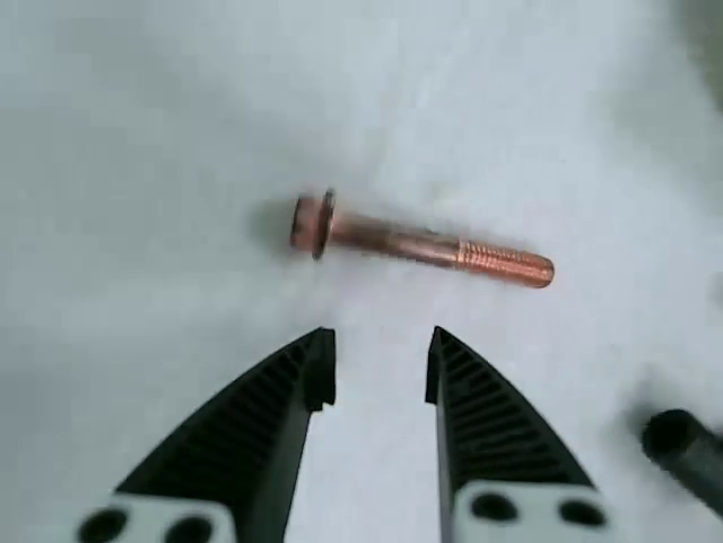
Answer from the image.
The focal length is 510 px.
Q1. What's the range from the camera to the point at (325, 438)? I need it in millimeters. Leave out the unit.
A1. 179

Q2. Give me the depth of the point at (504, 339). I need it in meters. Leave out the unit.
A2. 0.182

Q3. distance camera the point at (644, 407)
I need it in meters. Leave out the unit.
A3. 0.186

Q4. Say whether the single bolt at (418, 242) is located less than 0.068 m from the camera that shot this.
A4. no

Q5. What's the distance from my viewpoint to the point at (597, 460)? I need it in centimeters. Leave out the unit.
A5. 18.7

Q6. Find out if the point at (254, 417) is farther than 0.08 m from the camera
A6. yes

